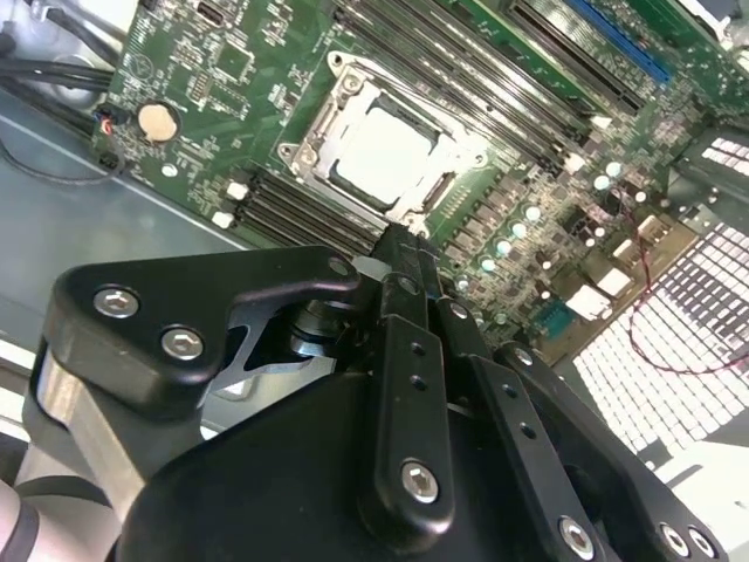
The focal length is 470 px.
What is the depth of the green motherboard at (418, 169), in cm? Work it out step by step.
True size ≈ 31.2 cm
Edge pixels: (131, 169), (671, 169)
Size in pixels = 671 - 131 = 540 px
Depth = focal length × true size / size in pixels = 470 × 31.2 / 540 = 27.2 cm
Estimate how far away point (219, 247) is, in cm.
27.1
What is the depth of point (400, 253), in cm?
14.4
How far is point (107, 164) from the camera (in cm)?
26.0
